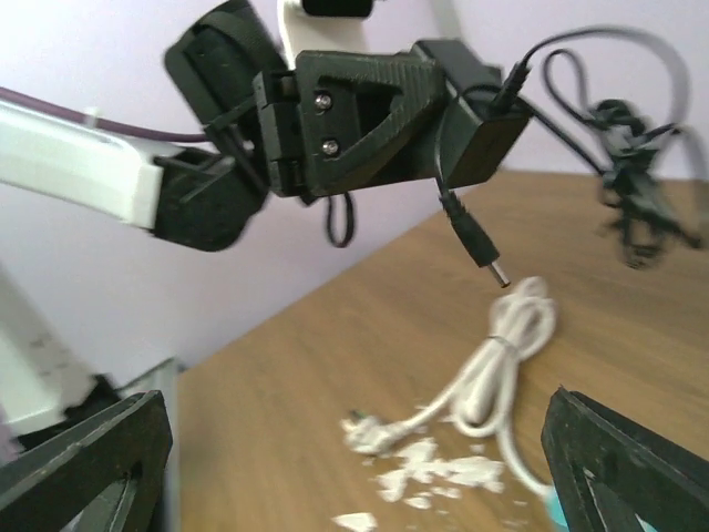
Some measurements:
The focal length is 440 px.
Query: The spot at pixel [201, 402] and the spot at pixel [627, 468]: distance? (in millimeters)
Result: 604 millimetres
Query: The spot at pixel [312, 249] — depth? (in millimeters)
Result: 798 millimetres
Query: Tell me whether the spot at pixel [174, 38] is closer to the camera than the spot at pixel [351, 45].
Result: no
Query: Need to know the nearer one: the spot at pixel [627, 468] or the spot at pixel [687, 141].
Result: the spot at pixel [627, 468]
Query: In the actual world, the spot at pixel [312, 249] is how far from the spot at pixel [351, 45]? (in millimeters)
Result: 574 millimetres
